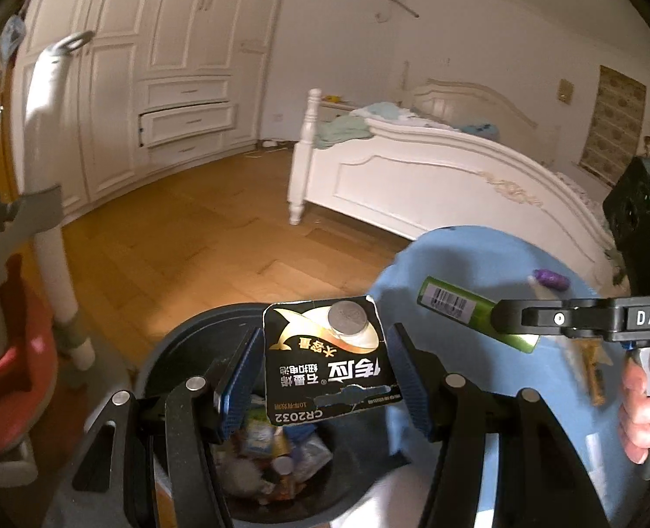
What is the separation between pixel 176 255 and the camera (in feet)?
3.456

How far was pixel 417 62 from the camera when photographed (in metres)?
2.287

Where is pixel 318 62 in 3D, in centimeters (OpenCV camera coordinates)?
(-6.6, -211.1, 223.0)

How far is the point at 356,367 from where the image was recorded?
116 mm

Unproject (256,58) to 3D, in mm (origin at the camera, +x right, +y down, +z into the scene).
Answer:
(-630, -1897, 1888)

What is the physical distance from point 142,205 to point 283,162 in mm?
1280

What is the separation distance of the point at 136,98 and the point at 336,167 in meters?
1.382

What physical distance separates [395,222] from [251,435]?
1073 millimetres

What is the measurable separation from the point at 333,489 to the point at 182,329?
354mm

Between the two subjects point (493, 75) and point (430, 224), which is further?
point (493, 75)

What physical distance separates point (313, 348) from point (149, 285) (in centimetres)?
102.6

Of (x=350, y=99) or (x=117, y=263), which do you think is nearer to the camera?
(x=117, y=263)

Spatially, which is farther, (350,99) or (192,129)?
(350,99)

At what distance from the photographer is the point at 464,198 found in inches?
40.23

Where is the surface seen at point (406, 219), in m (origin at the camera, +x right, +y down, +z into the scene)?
(0.377, -0.205, 1.194)

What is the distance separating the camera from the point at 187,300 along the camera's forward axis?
877 millimetres

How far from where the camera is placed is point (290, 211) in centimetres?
140.0

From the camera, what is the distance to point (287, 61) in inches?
84.00

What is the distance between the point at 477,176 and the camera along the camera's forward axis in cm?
94.4

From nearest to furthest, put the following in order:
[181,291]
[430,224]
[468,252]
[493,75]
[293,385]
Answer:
[293,385] → [468,252] → [181,291] → [430,224] → [493,75]

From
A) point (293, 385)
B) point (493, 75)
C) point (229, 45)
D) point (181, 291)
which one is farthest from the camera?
point (493, 75)

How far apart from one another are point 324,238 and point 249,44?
1.945 meters

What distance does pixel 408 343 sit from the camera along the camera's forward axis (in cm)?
10.1
